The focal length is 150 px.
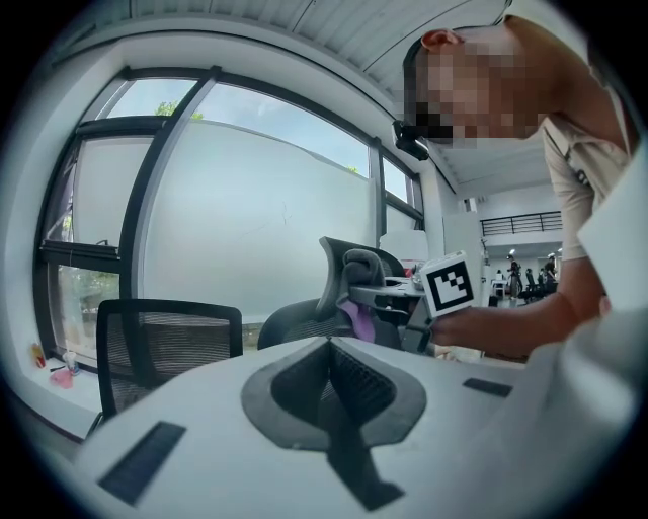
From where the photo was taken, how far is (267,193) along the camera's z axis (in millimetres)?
905

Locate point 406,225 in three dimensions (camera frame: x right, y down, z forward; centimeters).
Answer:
(101.5, -43.3, 176.9)

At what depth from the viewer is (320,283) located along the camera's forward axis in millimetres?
1107

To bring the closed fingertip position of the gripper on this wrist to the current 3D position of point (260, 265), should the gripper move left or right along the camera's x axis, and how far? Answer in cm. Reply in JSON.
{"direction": "left", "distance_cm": 40.5}

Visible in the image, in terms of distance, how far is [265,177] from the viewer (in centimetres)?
89.4

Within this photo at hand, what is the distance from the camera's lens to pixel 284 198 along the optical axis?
0.963 m

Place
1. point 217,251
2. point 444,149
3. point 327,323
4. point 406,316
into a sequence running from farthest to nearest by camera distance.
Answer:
point 444,149 > point 217,251 > point 327,323 > point 406,316

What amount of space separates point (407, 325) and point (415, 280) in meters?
0.066

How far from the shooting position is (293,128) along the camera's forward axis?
39.89 inches

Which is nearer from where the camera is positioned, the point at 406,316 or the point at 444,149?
the point at 406,316

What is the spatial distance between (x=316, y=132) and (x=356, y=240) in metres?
1.054

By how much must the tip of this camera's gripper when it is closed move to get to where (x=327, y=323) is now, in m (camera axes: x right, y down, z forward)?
(-0.005, 0.074, 0.180)

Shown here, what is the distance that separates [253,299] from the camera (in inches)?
33.86

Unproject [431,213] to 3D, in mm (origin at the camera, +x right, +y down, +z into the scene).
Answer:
(1416, -622, 1758)

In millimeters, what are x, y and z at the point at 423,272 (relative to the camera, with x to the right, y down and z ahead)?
(124, 16, 174)

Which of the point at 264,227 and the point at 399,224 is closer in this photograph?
the point at 264,227

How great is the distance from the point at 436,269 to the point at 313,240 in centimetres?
95.2

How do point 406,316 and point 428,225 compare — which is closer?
point 406,316

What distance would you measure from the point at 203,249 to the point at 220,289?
243 millimetres

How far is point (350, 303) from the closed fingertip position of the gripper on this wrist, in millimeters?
146

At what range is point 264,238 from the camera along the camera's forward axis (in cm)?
90.0

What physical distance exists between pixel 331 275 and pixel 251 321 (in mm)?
803

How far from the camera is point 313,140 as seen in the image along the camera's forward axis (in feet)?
3.656

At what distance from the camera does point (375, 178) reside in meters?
1.409

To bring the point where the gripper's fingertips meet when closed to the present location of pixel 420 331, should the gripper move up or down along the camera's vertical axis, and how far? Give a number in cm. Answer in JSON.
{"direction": "down", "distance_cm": 5.0}

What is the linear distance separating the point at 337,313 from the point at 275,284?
29.30 inches

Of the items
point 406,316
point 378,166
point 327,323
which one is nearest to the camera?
point 406,316
